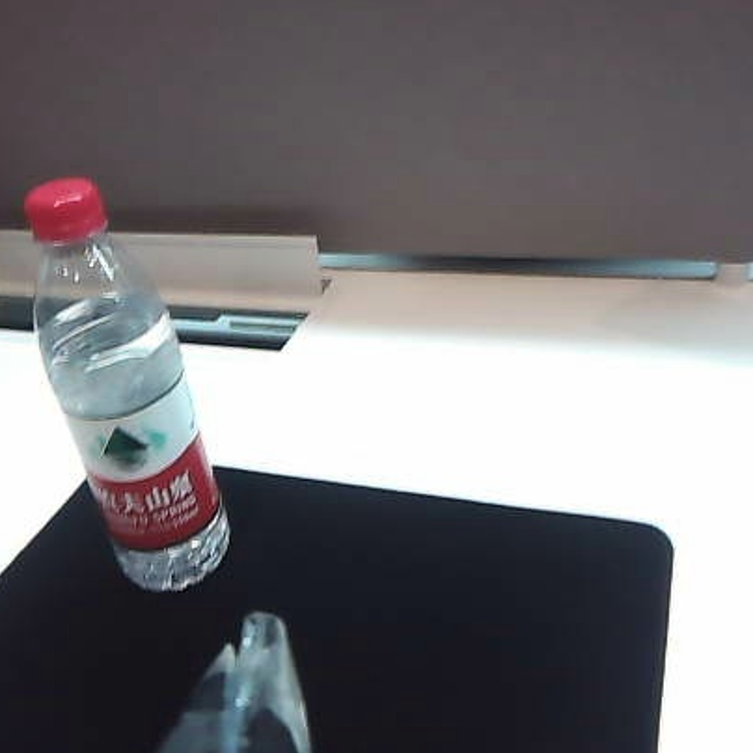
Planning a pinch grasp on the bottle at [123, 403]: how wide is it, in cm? About 6.1 cm.
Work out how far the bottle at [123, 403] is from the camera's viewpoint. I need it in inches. About 15.7 in.
